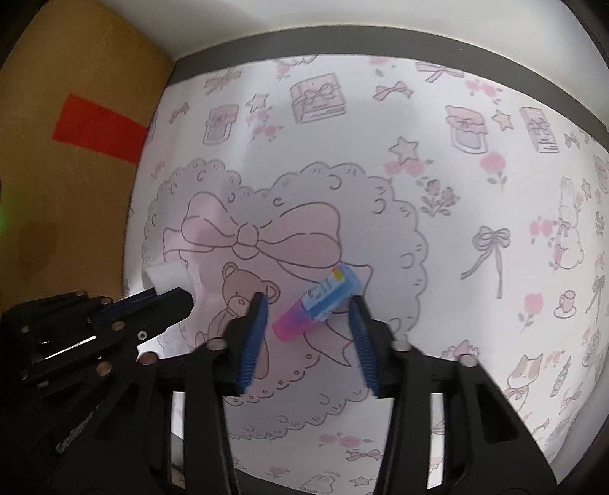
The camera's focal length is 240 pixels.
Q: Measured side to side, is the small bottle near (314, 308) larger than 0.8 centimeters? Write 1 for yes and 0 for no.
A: 1
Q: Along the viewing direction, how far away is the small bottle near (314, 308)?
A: ~0.123 meters
